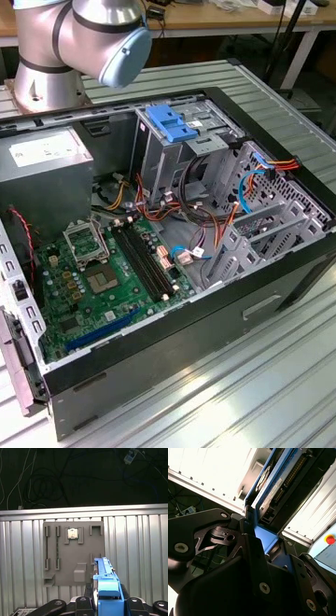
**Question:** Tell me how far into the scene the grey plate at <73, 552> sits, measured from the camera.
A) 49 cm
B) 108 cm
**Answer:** A) 49 cm

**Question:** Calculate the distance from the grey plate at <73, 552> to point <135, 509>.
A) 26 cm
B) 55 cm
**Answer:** A) 26 cm

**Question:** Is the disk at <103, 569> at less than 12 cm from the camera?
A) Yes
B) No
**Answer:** B) No

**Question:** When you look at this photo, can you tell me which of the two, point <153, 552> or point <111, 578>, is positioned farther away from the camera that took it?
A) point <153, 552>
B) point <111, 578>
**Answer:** A) point <153, 552>

